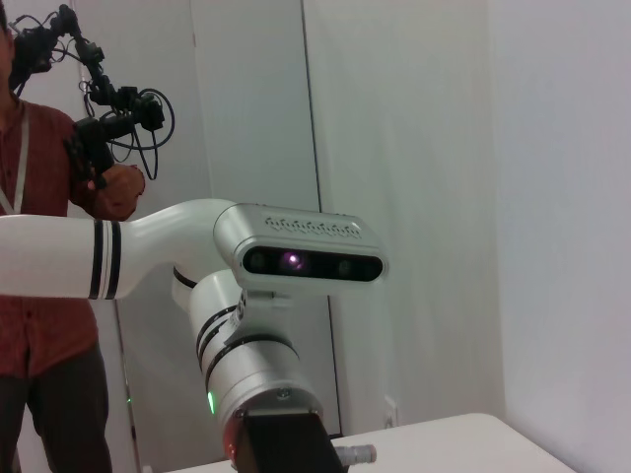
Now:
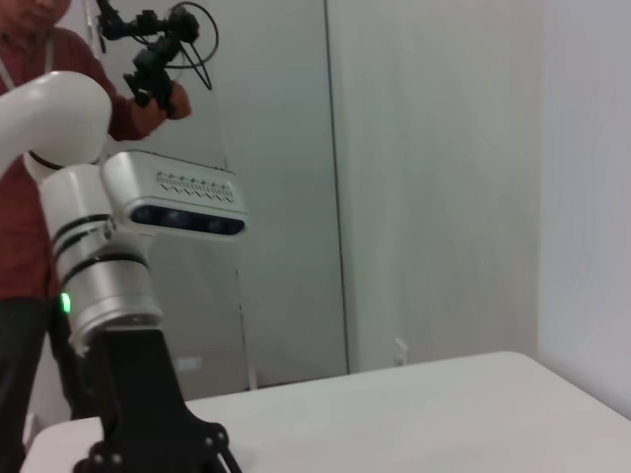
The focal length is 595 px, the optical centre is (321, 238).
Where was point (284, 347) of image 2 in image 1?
hidden
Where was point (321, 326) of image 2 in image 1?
[313, 385]
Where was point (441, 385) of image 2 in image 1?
[416, 446]
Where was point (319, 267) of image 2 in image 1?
[309, 327]
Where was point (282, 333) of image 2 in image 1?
hidden
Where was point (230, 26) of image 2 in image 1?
[217, 103]
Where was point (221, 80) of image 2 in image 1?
[210, 152]
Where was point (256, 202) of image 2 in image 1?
hidden
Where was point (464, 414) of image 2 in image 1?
out of view
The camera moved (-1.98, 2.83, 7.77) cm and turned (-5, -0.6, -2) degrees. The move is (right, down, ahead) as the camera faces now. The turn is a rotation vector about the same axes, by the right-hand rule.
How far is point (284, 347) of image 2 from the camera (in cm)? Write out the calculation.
Same point in image 1: hidden, so can't triangulate
Estimated depth ≈ 208.1 cm
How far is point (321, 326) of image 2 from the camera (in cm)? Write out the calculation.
Same point in image 1: (313, 385)
Lens distortion: small
Without the rotation = (313, 385) rotated by (5, 0.6, 2) degrees = (315, 331)
Parallax in x = 315 - 321 = -6 px, too small to triangulate
Estimated depth ≈ 208.5 cm
